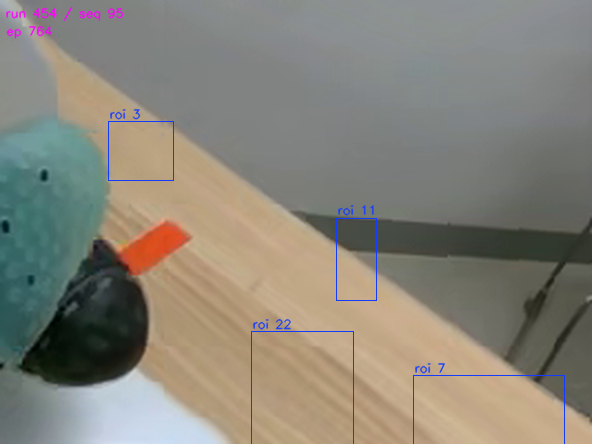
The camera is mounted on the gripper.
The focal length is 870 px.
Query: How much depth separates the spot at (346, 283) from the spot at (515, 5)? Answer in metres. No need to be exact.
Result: 0.7 meters.
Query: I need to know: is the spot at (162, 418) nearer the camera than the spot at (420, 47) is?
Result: Yes.
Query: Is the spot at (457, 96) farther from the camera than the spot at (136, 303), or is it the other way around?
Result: The spot at (457, 96).
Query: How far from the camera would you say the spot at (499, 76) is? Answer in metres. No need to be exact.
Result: 1.4 meters.
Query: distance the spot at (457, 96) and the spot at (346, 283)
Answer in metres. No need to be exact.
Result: 0.9 meters.
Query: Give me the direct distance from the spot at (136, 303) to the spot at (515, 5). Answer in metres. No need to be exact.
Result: 1.1 meters.
